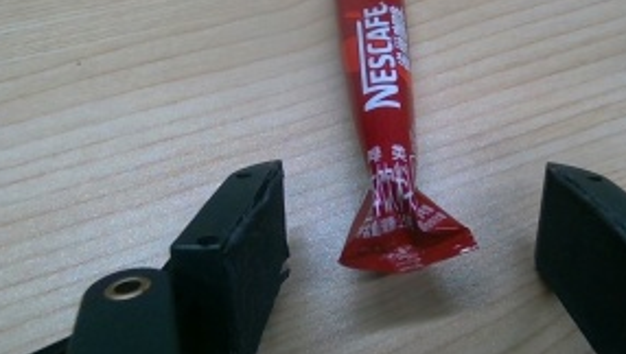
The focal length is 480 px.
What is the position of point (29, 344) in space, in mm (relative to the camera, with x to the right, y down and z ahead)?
(-59, 35, 107)

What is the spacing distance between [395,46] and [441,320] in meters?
0.067

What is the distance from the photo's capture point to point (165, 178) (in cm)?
12.3

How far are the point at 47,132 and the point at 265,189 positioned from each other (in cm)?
8.0

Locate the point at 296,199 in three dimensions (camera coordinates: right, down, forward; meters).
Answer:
(-0.004, 0.006, 0.117)

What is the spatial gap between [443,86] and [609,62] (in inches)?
2.00

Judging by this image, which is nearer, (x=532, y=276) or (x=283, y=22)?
(x=532, y=276)

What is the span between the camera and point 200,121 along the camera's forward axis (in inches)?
5.17

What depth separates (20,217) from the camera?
0.122m

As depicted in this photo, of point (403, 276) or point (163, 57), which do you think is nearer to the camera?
point (403, 276)

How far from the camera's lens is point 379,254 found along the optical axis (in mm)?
92

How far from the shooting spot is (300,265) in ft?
0.358

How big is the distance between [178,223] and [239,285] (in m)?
0.051

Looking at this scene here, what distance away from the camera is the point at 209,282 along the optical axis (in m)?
0.069

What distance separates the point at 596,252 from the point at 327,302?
2.20 inches

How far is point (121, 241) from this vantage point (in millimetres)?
116

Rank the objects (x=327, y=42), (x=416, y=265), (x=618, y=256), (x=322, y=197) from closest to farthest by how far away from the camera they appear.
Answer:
(x=618, y=256), (x=416, y=265), (x=322, y=197), (x=327, y=42)

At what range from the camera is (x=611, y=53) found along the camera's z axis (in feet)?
0.430

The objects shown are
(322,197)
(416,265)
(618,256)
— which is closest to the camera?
(618,256)

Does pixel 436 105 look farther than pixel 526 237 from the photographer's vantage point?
Yes

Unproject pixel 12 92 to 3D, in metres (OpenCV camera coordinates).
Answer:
(-0.083, -0.024, 0.142)

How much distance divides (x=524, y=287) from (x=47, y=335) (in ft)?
0.339

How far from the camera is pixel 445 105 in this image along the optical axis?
0.127 m
